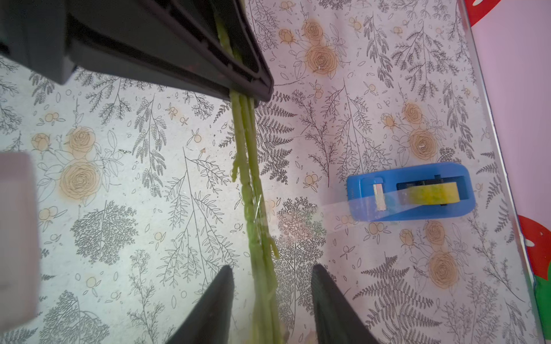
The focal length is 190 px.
Distance from the claw tips to the blue tape dispenser is estimated at 18.3 centimeters.
